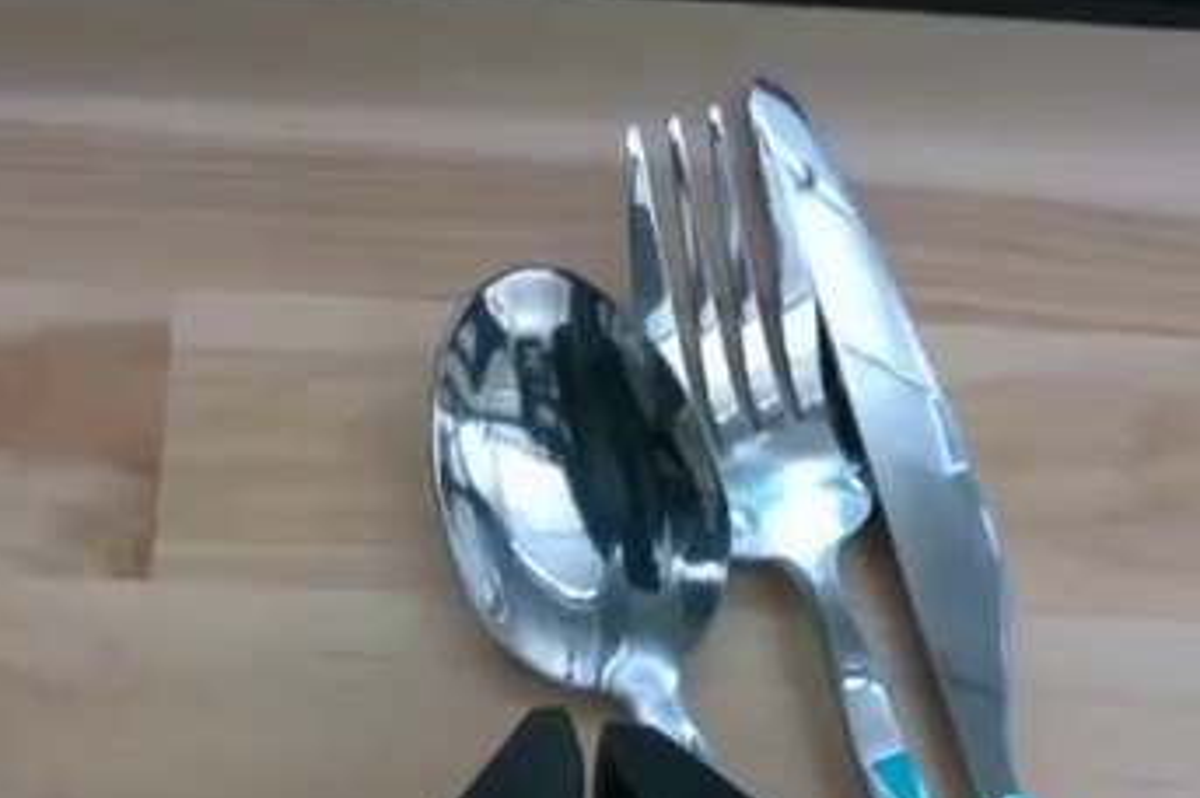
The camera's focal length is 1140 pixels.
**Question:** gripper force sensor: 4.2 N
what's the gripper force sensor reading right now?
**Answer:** the gripper force sensor reads 4.2 N.

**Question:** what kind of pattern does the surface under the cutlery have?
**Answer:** it has a light wood grain pattern with visible seams between the pieces.

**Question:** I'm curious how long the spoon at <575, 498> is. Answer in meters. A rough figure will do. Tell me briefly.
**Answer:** Roughly 0.06 m.

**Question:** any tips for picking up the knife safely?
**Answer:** grip it by the handle and keep clear of the serrated edge.

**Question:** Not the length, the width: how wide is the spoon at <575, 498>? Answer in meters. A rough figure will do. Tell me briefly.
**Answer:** Maybe 0.04 m.

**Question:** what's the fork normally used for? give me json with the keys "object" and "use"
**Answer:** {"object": "fork", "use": "spearing and lifting food to eat"}

